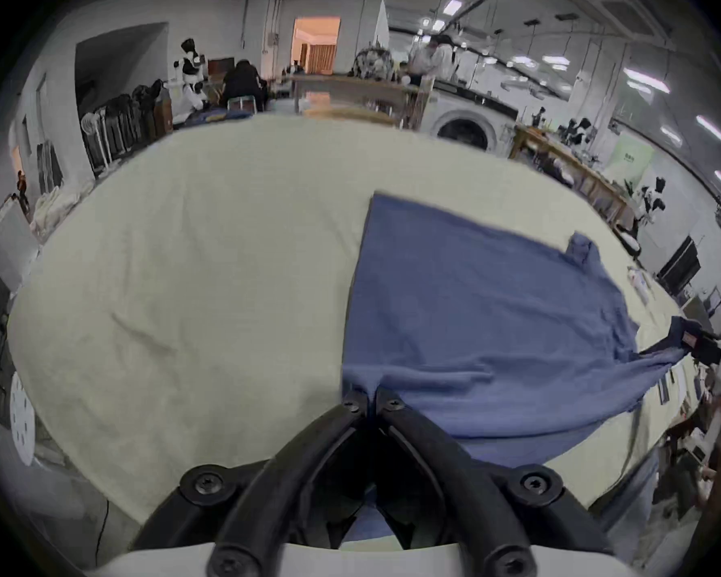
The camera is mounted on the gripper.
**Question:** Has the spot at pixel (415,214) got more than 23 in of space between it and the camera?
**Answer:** No

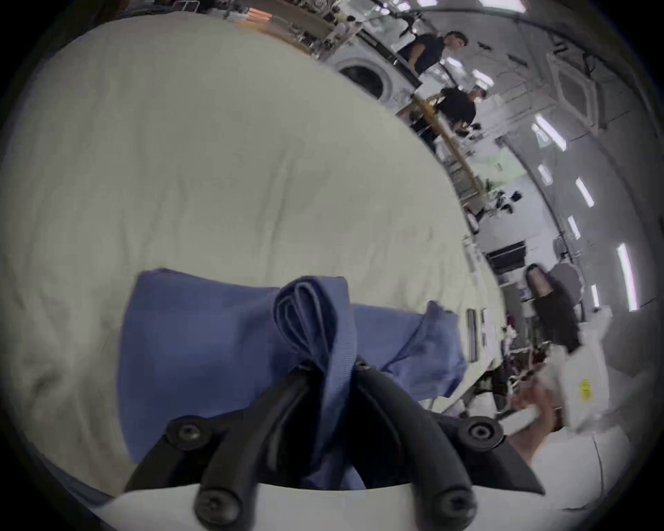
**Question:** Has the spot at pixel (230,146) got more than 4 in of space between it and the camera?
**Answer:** Yes

